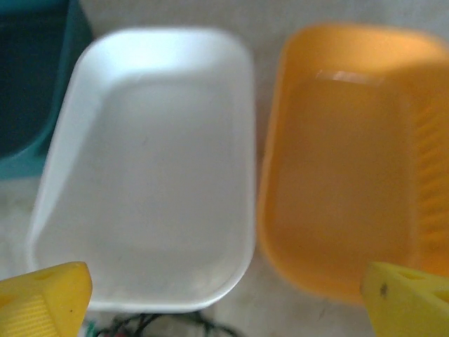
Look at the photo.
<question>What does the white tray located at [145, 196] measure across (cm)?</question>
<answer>16.7</answer>
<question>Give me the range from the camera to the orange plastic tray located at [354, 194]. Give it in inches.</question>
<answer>10.4</answer>
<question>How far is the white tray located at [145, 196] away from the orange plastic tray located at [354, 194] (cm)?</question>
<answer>20.3</answer>
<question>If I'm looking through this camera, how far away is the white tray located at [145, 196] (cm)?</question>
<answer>27.1</answer>
